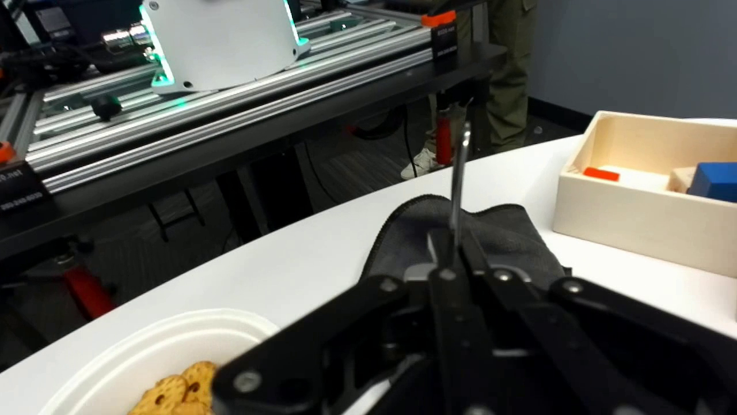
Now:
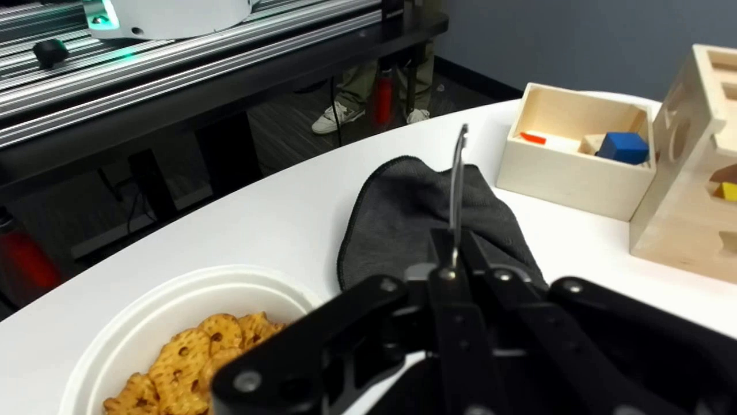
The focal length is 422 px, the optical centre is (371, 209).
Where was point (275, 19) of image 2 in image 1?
[318, 64]
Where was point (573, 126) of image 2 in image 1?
[660, 159]
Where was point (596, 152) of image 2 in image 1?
[688, 189]
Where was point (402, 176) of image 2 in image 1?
[423, 217]
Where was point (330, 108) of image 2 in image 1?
[419, 155]
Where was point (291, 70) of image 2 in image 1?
[328, 111]
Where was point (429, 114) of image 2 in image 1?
hidden
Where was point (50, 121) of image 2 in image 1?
[101, 167]
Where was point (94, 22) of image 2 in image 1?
[157, 80]
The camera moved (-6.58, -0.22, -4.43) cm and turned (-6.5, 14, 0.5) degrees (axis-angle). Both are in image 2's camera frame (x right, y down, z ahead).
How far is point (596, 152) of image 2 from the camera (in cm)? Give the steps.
In image 1: (688, 189)
Lens distortion: small
Without the rotation = (688, 189) rotated by (6.5, -14, -0.5) degrees = (551, 144)
Shift in x = 551 - 596 = -45 px
Pixels from centre = 551 - 371 = 180 px
Depth = (focal length * move right - pixels from centre * move ahead) / shift = (422 * (-6.58) - 180 * (-4.43)) / (-45) = (-2776.76 - (-797.4)) / (-45) = -1979.36 / (-45) = 44.0 cm
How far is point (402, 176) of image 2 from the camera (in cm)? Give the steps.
In image 1: (423, 217)
Lens distortion: small
Without the rotation = (423, 217) rotated by (6.5, -14, -0.5) degrees = (319, 169)
Shift in x = 319 - 402 = -83 px
Pixels from centre = 319 - 371 = -52 px
Depth = (focal length * move right - pixels from centre * move ahead) / shift = (422 * (-6.58) - (-52) * (-4.43)) / (-83) = (-2776.76 - 230.36) / (-83) = -3007.12 / (-83) = 36.2 cm
